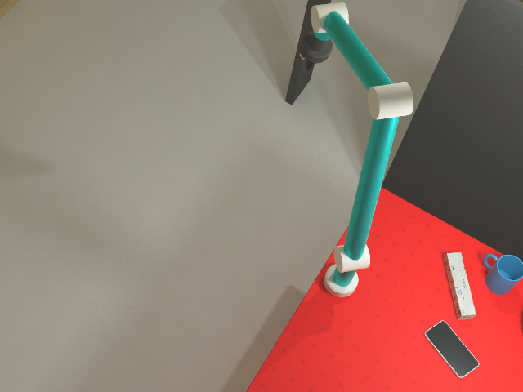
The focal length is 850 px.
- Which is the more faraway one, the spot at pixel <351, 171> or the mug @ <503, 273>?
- The spot at pixel <351, 171>
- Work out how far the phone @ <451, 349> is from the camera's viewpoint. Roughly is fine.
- 2.4 m
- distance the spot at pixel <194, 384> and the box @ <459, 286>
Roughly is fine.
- 1.0 m
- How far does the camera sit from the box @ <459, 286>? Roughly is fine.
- 2.5 m
